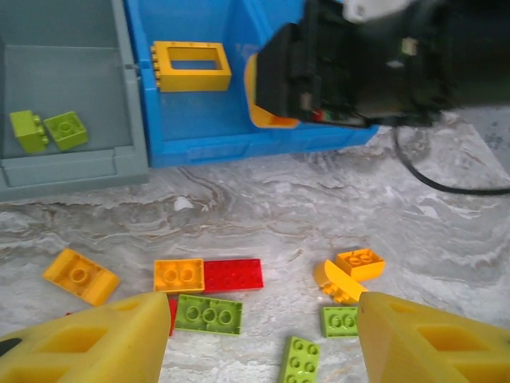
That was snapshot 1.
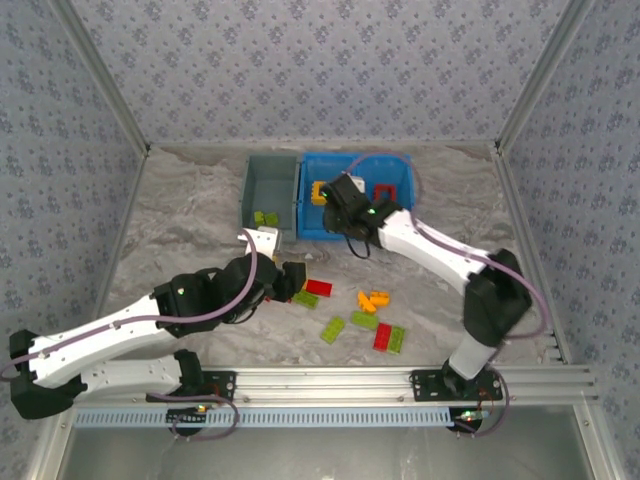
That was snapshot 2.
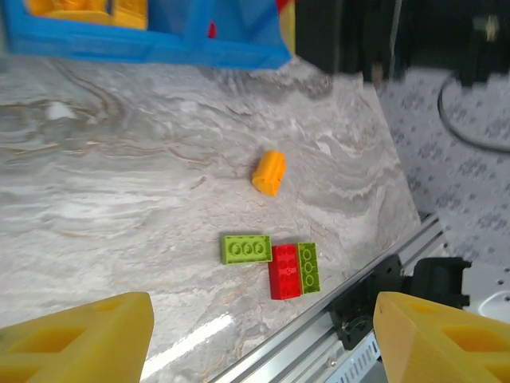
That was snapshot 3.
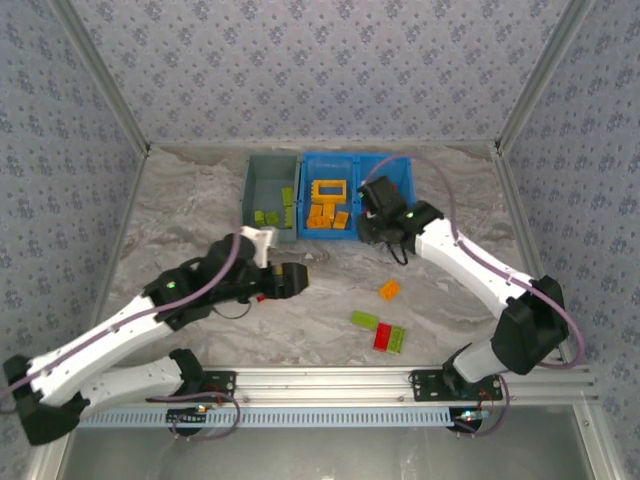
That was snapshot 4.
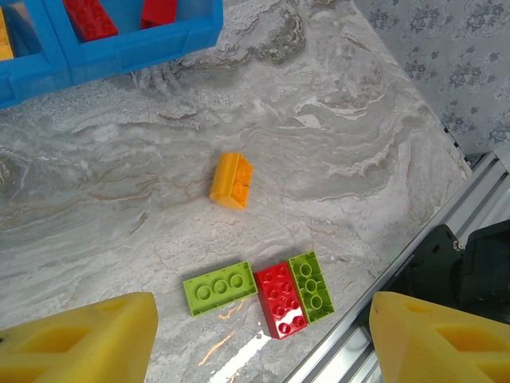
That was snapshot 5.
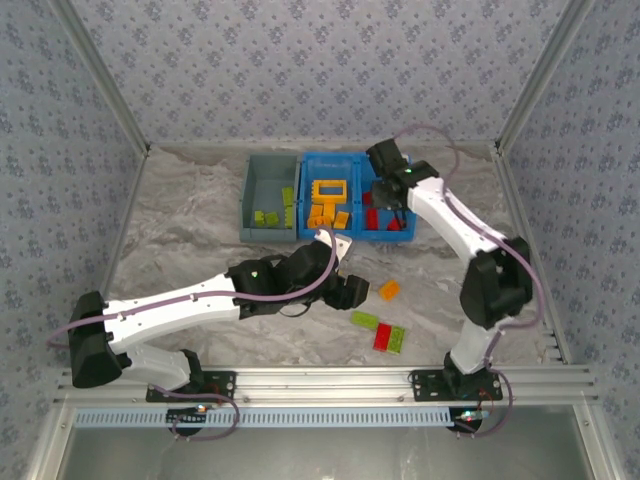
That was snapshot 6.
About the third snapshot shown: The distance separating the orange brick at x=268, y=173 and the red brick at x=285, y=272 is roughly 12.1 cm.
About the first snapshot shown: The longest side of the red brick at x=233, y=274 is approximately 6.1 cm.
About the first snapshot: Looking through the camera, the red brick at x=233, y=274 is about 32.6 cm away.
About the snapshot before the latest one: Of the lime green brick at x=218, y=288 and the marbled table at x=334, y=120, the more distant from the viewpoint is the marbled table.
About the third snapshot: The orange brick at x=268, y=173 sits 37.8 cm from the camera.
